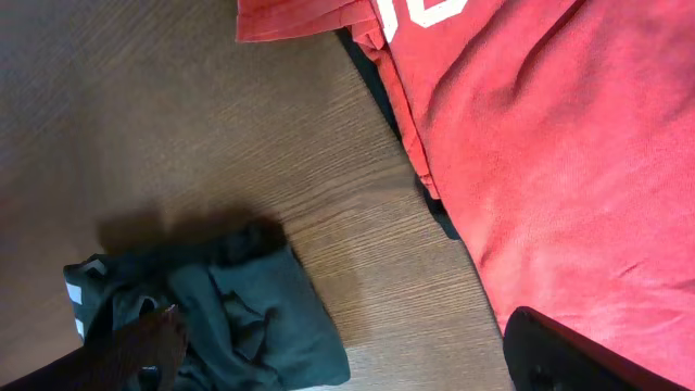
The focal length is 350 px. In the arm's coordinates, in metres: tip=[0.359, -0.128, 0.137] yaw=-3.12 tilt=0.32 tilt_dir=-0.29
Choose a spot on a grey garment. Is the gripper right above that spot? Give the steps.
Grey garment: pixel (264, 338)
Spot straight below the gripper: (413, 178)
Offset right in the image ~ -0.094 m
Offset up in the image ~ -0.118 m
Image right, in the arm's axes = (cos(yaw), sin(yaw)) = (cos(-3.12), sin(-3.12)) = (-1.000, -0.022)
Image up, in the arm's axes = (-sin(yaw), cos(yaw)) = (0.022, -1.000)
Move = offset right * image right + offset up * image up = -0.094 * (-1.000, -0.022) + (-0.118) * (0.022, -1.000) = (0.091, 0.120) m
Goal = tip + move = (0.359, -0.128) + (0.091, 0.120) = (0.450, -0.008) m
Distance to move = sqrt(0.091**2 + 0.120**2) = 0.151 m
Lined up (within 0.02 m)? 0.151 >= 0.02, so no
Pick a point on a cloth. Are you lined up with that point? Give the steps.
Cloth: pixel (541, 87)
Spot straight below the gripper: (413, 178)
Offset right in the image ~ 0.058 m
Offset up in the image ~ 0.058 m
Image right, in the arm's axes = (cos(yaw), sin(yaw)) = (cos(-3.12), sin(-3.12)) = (-1.000, -0.022)
Image up, in the arm's axes = (-sin(yaw), cos(yaw)) = (0.022, -1.000)
Move = offset right * image right + offset up * image up = 0.058 * (-1.000, -0.022) + 0.058 * (0.022, -1.000) = (-0.057, -0.059) m
Goal = tip + move = (0.359, -0.128) + (-0.057, -0.059) = (0.302, -0.187) m
Distance to move = sqrt((-0.057)**2 + (-0.059)**2) = 0.082 m
Lined up (within 0.02 m)? 0.082 >= 0.02, so no
